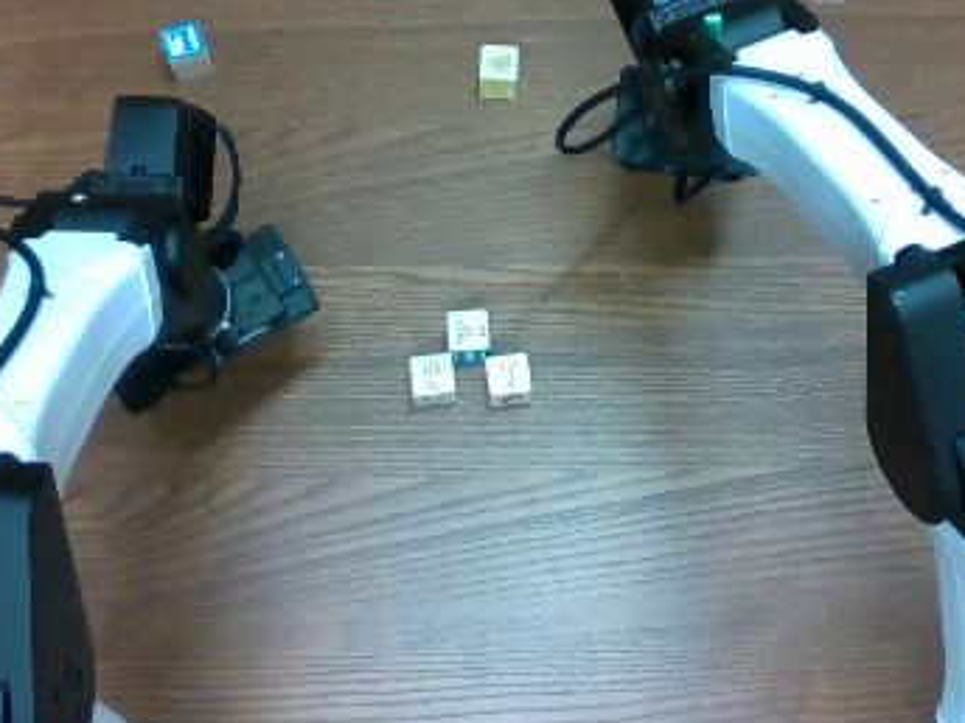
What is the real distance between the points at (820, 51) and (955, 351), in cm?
19.6
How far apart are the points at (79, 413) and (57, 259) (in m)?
0.086
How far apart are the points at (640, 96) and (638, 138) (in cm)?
2.9
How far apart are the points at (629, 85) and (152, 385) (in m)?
0.371
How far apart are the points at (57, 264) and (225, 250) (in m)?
0.233
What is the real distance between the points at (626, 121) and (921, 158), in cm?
31.1
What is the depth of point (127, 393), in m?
0.826
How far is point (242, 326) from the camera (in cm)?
80.6
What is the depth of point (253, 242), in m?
0.845
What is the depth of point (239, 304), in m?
0.809
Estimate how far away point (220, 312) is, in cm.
77.3
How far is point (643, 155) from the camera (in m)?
0.867
